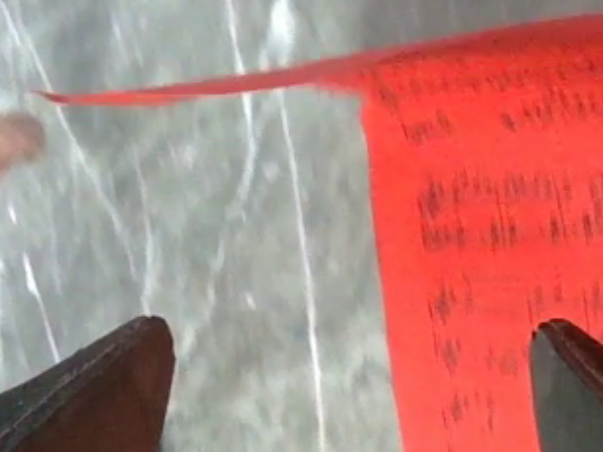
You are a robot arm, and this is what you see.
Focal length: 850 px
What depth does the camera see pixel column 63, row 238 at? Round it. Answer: about 0.44 m
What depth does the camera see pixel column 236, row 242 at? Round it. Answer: about 0.35 m
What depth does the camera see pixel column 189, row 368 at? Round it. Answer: about 0.38 m
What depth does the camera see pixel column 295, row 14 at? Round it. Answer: about 0.31 m
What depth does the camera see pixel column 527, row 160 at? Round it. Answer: about 0.24 m
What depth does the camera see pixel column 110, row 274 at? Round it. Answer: about 0.41 m
